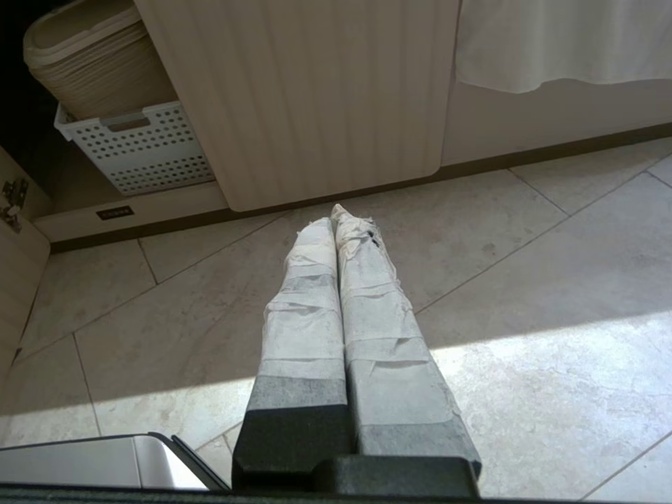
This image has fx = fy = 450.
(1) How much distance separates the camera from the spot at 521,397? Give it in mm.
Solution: approx. 693mm
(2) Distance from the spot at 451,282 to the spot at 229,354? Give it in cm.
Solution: approx. 41.2cm
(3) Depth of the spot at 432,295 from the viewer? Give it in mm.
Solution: approx. 802mm
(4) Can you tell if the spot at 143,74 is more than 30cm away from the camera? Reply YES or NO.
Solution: YES
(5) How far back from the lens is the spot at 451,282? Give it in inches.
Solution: approx. 32.0in
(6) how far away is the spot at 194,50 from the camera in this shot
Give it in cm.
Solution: approx. 60.9cm
